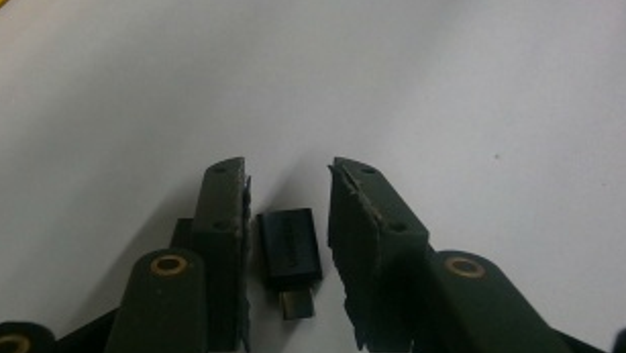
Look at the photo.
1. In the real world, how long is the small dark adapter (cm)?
3 cm
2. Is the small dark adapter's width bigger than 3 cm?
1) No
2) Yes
1
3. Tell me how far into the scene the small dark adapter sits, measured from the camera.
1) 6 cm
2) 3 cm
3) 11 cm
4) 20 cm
3
